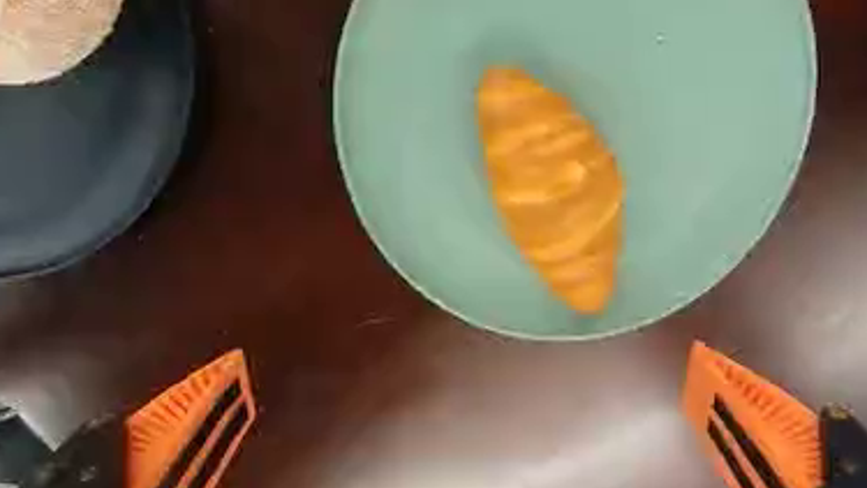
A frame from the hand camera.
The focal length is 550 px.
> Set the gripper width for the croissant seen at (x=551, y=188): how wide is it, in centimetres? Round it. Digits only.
6
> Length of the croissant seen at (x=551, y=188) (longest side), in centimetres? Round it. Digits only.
14
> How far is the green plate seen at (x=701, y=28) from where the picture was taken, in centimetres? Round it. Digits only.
29
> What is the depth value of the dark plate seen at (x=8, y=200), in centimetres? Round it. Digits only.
30
